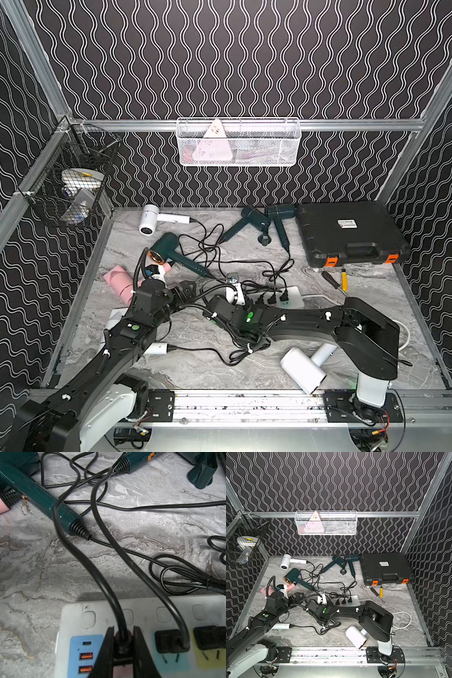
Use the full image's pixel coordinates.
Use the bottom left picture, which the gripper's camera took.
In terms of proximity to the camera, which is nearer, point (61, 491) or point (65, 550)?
point (65, 550)

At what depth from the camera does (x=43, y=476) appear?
269 mm

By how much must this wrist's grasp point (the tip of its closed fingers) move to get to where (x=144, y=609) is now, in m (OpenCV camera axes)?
(0.025, -0.002, 0.045)

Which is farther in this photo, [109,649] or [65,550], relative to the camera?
[65,550]

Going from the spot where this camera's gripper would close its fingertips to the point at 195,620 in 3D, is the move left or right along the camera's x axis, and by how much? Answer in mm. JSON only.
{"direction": "right", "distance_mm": 83}

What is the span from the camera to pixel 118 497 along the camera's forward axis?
0.253 m

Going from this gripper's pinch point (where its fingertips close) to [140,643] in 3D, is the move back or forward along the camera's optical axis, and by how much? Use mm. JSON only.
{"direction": "back", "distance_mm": 25}

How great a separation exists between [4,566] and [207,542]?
12.85 inches

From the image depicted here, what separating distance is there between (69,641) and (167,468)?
0.366 meters

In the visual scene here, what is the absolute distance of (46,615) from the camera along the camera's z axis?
0.175 metres

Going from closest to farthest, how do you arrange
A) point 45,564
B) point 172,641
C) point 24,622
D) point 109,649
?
point 109,649 → point 172,641 → point 24,622 → point 45,564

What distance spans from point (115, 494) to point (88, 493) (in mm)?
55

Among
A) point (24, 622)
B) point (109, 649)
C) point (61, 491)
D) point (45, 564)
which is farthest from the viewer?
point (61, 491)

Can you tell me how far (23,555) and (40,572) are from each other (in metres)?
0.043

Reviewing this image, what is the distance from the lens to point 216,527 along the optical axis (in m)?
0.214

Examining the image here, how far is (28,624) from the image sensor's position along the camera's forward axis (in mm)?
172

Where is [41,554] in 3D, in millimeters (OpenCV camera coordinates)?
(-111, -15, 210)

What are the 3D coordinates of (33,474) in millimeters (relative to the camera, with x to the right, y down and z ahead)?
(-171, -182, 288)

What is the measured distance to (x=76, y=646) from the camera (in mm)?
133

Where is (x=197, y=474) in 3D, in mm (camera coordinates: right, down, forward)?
(175, -175, 242)

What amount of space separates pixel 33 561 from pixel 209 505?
0.326 meters

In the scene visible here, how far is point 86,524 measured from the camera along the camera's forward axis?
9.05 inches

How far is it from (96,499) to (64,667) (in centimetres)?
24.2

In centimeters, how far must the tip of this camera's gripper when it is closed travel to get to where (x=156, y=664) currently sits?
5.9

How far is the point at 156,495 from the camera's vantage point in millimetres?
252

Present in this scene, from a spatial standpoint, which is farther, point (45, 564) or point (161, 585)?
point (45, 564)

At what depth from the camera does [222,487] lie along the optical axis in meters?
0.253
